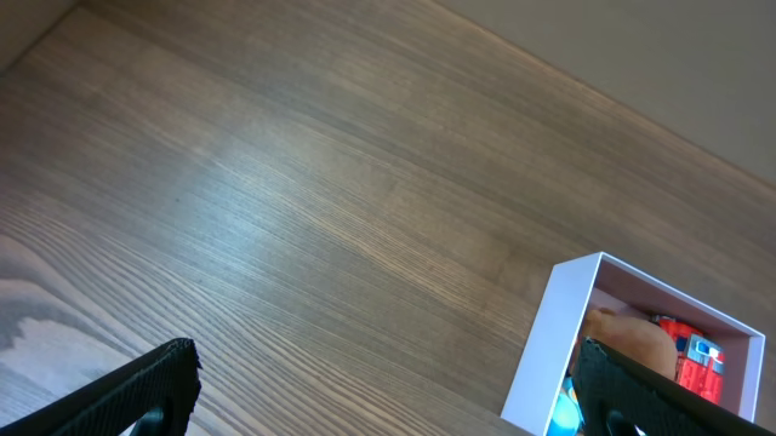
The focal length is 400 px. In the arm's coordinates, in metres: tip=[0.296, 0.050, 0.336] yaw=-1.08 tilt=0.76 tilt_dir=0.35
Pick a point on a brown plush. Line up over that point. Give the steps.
Brown plush: at (628, 333)
Going straight down, the gripper lands at: (344, 342)
Gap right in the image ≈ 0.287 m
Gap up in the image ≈ 0.010 m
Image right, in the arm's axes = (cos(yaw), sin(yaw)) = (cos(-1.08), sin(-1.08)) = (0.471, -0.882)
Image up, in the arm's axes = (-sin(yaw), cos(yaw)) = (0.882, 0.471)
Move = gap right × image right + gap up × image up = 0.287 × (0.471, -0.882) + 0.010 × (0.882, 0.471) = (0.144, -0.248) m
Goal = tip + move = (0.296, 0.050) + (0.144, -0.248) = (0.440, -0.198) m
Length of the move = √(0.144² + (-0.248)²) = 0.287 m
Lined up before moving (within 0.02 m)? 0.287 ≥ 0.02, so no
